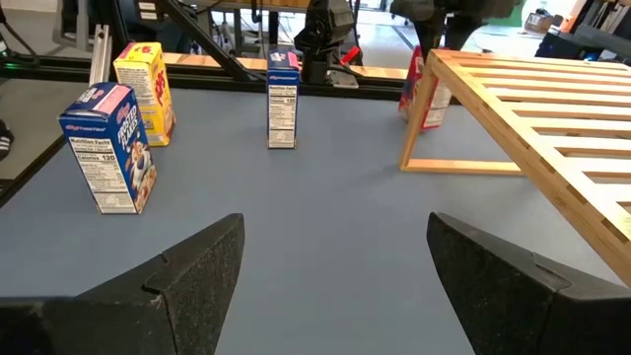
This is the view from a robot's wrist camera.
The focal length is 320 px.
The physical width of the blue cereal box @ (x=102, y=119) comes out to 0.074 meters.
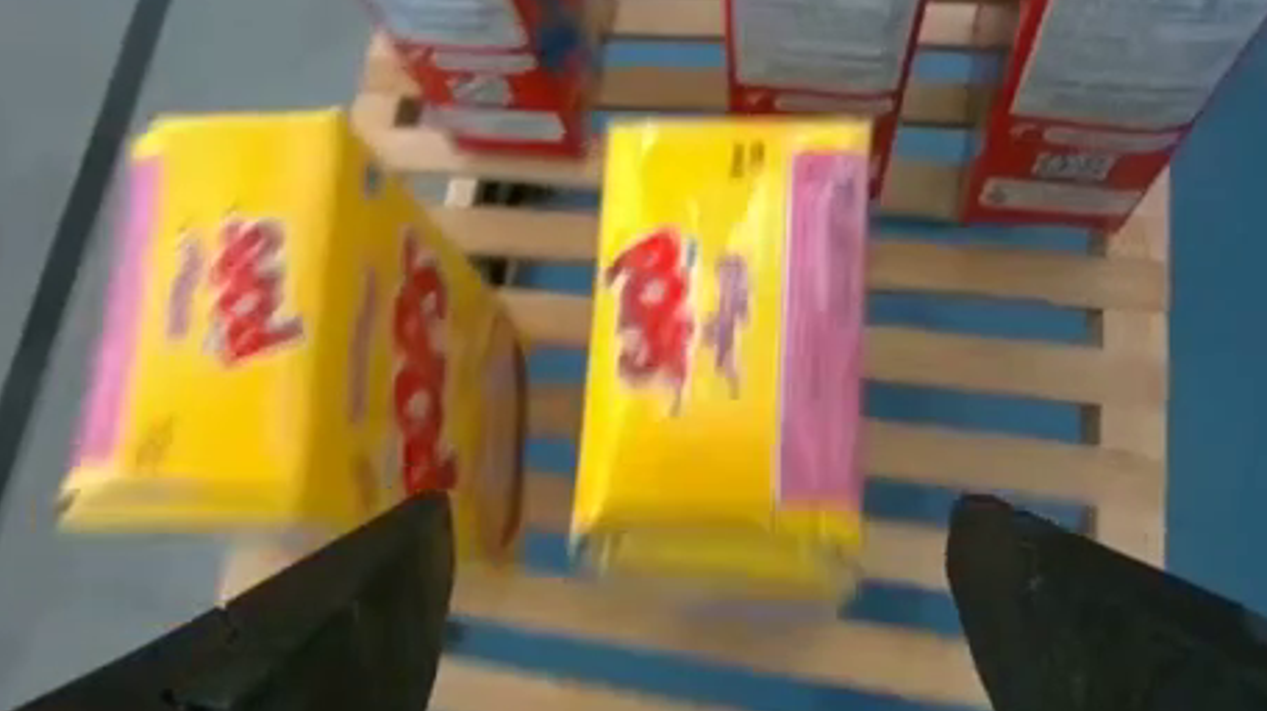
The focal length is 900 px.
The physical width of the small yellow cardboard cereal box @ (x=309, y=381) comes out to 0.071 meters.
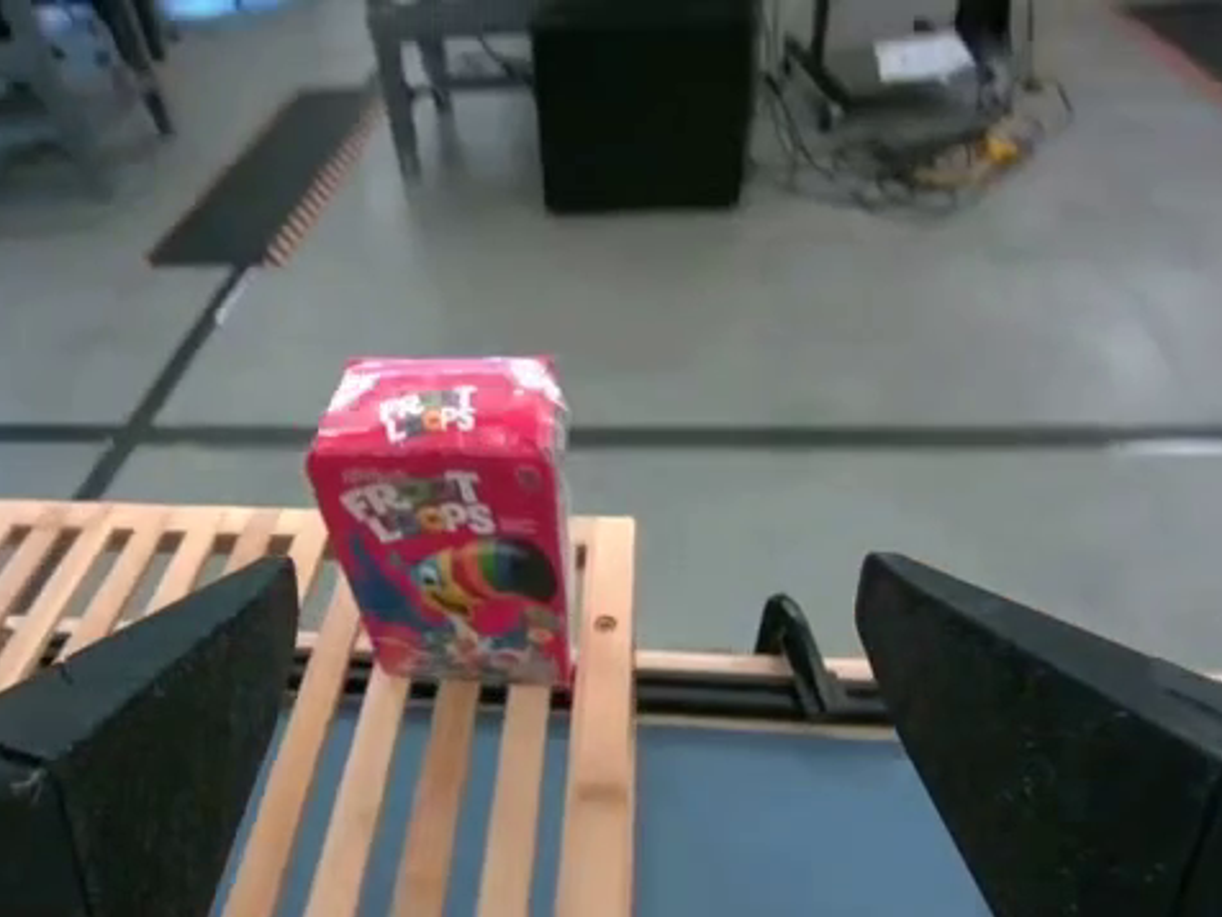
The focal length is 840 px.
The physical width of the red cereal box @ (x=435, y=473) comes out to 0.076 meters.
